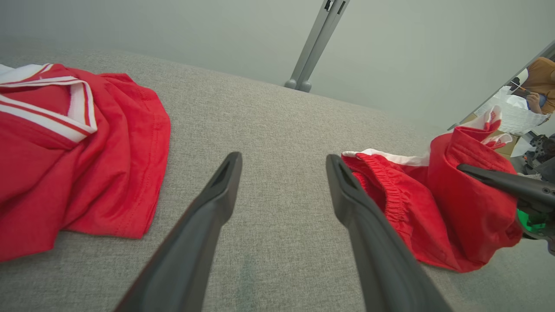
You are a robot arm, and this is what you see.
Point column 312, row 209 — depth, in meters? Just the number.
0.219
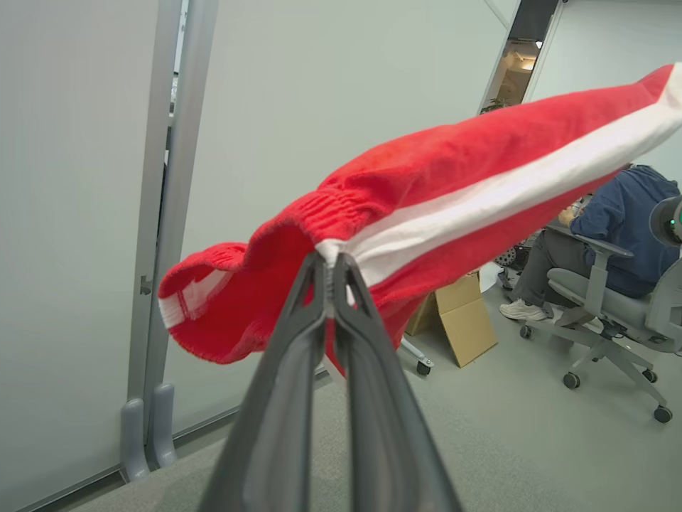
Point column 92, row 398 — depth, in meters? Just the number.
0.514
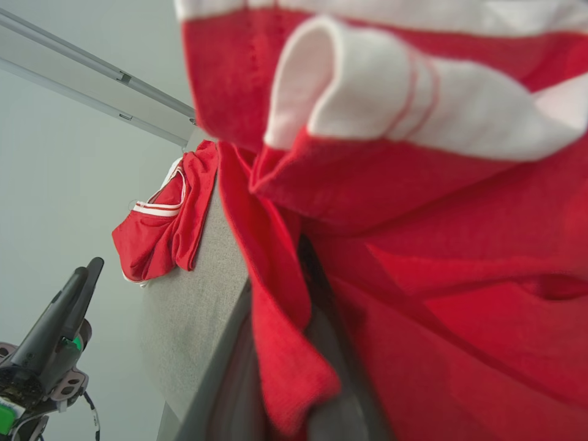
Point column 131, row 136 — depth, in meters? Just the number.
0.826
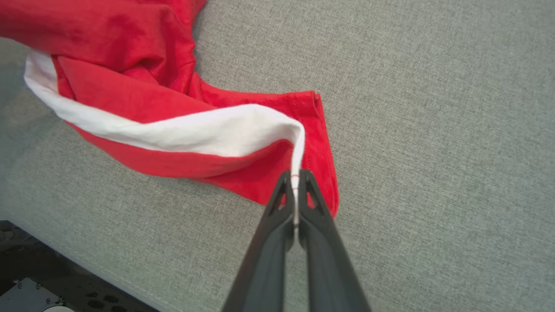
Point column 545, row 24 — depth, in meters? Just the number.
0.168
